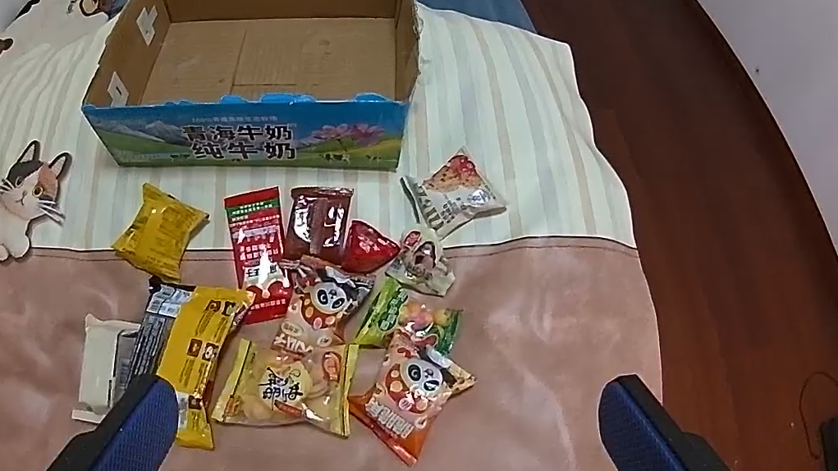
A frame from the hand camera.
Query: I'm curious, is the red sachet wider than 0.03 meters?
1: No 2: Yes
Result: 2
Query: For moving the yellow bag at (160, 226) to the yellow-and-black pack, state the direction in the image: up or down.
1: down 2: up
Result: 1
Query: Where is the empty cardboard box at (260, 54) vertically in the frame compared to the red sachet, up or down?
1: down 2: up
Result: 2
